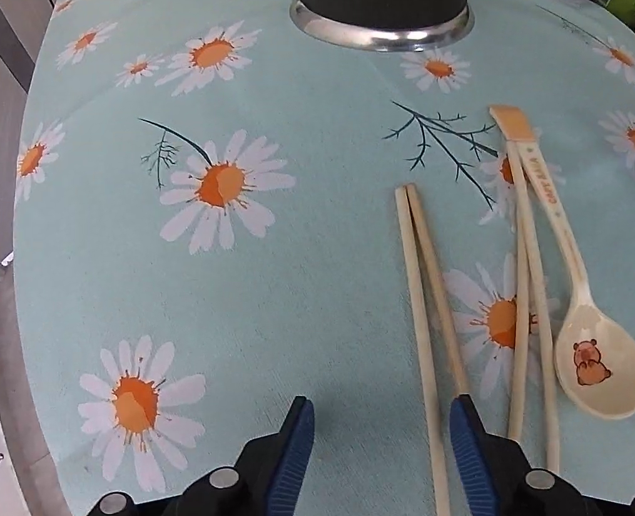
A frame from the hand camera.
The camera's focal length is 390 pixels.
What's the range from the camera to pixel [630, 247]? 139 millimeters
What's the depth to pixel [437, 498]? 109 millimeters
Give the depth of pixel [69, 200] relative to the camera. 179 millimeters
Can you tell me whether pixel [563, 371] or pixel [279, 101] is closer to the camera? pixel [563, 371]
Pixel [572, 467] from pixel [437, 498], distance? 56 millimeters
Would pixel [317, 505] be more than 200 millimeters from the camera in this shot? no
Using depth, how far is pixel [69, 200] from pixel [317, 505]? 191 millimeters
